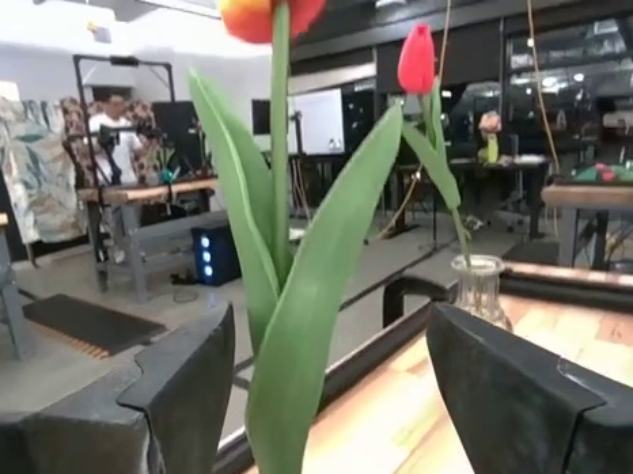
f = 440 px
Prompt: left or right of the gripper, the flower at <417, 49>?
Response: right

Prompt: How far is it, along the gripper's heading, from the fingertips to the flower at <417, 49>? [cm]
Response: 26.7

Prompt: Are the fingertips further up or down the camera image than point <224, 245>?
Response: down

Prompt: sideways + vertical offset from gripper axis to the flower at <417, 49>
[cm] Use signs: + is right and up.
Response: 8.5, 8.4

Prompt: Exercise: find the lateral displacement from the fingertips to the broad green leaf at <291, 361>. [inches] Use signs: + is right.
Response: -0.4

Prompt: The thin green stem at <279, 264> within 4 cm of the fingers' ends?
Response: yes

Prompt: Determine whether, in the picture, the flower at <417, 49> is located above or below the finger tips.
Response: above

